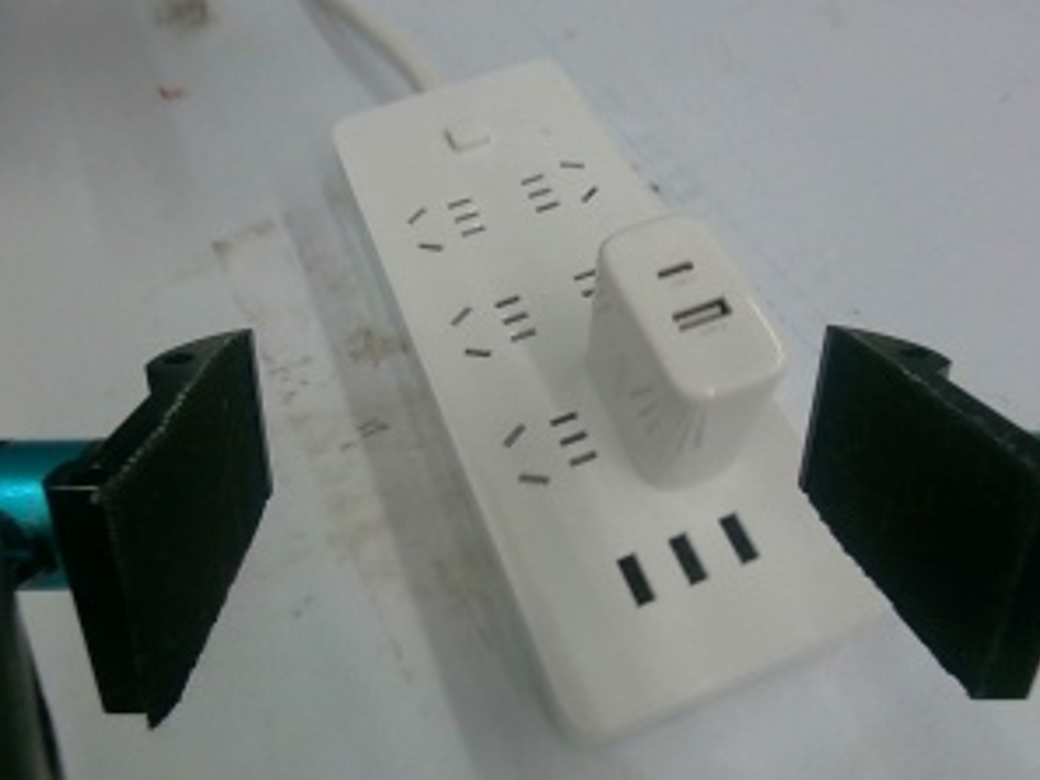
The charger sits 16.5 cm from the camera.
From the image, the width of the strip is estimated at 8.4 cm.
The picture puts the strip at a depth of 21.0 cm.
